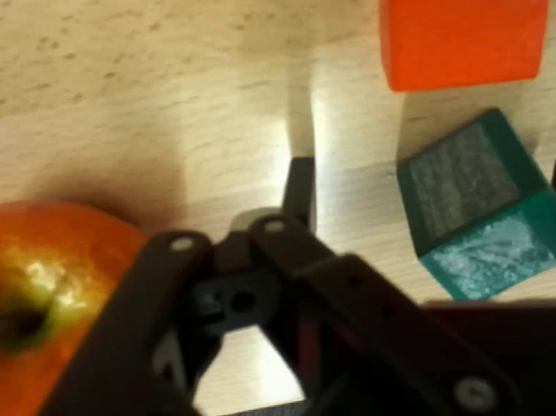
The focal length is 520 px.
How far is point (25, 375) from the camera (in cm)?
11.4
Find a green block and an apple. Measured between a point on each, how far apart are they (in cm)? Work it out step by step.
Green block: pixel (495, 235), depth ≈ 12.5 cm
Apple: pixel (8, 279), depth ≈ 12.1 cm
Gap in the image plane ≈ 11.5 cm
Depth gap = 12.5 − 12.1 = 0.4 cm
Straight-line distance = √(gap in the image plane² + depth gap²) = √(11.5² + 0.4²) = 11.5 cm
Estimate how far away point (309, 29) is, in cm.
13.6
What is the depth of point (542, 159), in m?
0.17
